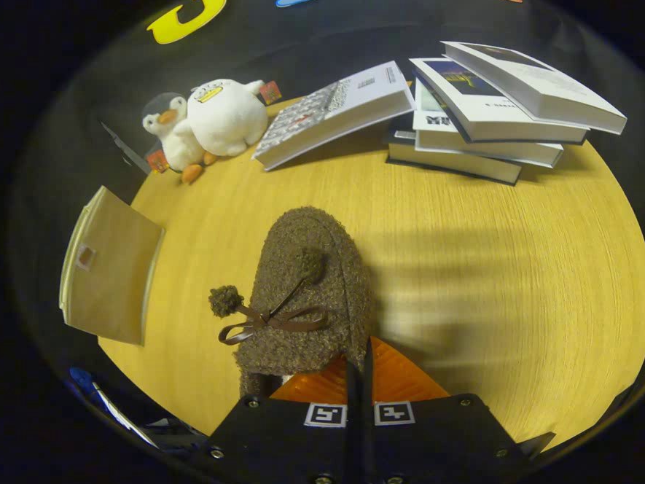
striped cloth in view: 0
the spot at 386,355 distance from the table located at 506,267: 162 millimetres
